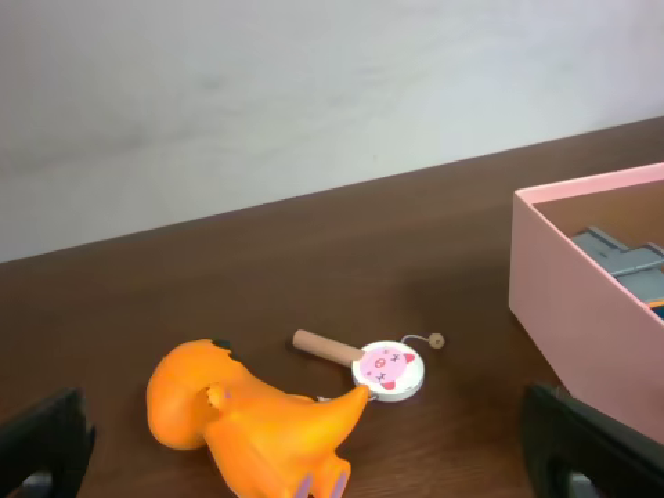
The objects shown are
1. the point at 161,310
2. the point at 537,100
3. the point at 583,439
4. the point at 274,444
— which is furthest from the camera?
the point at 537,100

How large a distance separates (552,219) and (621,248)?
0.149 feet

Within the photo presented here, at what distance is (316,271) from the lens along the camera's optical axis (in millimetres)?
456

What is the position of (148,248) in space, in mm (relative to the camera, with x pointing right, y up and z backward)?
(-236, 1, -565)

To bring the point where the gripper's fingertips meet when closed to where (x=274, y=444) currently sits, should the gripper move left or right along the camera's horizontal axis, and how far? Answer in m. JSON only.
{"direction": "left", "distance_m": 0.023}

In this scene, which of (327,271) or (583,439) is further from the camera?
(327,271)

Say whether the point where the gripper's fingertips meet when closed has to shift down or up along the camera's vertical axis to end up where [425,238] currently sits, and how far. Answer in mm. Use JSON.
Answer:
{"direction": "up", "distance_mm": 45}

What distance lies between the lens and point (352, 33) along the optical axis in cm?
54.2

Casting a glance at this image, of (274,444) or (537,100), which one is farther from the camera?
(537,100)

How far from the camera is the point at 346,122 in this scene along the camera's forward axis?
590 millimetres

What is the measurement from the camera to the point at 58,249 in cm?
60.8

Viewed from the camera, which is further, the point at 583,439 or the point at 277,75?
the point at 277,75

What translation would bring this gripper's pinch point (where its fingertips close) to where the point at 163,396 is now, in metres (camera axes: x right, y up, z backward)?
(-0.097, -0.056, -0.173)

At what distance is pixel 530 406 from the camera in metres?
0.093

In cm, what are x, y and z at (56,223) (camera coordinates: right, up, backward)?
(-37.6, 3.5, -58.9)

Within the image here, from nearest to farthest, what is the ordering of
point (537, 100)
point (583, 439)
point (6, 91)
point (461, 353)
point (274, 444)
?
point (583, 439) → point (274, 444) → point (461, 353) → point (6, 91) → point (537, 100)

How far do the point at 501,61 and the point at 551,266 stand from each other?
1.306ft

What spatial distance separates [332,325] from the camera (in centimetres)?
38.2

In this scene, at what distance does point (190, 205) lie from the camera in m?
0.607

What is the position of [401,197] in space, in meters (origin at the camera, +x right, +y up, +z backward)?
(0.087, 0.065, -0.573)

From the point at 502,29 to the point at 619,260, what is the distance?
398mm

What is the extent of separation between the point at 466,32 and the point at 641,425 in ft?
1.601

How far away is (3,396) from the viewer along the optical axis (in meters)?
0.367

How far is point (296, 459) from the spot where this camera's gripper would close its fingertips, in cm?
14.8

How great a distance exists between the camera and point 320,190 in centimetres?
62.8

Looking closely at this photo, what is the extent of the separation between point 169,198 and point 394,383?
1.394 ft

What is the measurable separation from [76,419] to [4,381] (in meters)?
0.391
